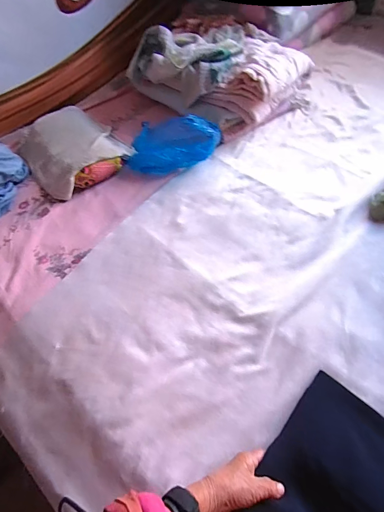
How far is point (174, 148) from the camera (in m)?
0.805
